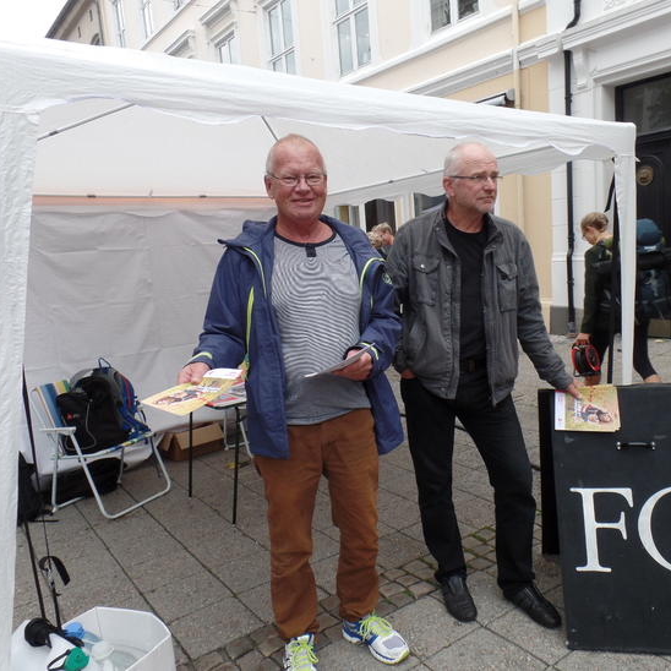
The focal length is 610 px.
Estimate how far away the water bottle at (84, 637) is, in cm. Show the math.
Edge pixels: (66, 622), (94, 645)
True size ≈ 11.7 cm
Size in the image = √((94 − 66)² + (645 − 622)²) = 36 px
Depth = focal length × true size / size in the image = 610 × 11.7 / 36 = 198.2 cm
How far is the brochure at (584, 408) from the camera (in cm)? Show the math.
Edge pixels: (554, 408), (619, 408)
True size ≈ 25.2 cm
Size in the image = 619 − 554 = 65 px
Depth = focal length × true size / size in the image = 610 × 25.2 / 65 = 236.5 cm
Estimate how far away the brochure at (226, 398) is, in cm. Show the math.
Edge pixels: (208, 406), (245, 388)
True size ≈ 25.8 cm
Size in the image = √((245 − 208)² + (406 − 388)²) = 41 px
Depth = focal length × true size / size in the image = 610 × 25.8 / 41 = 383.9 cm
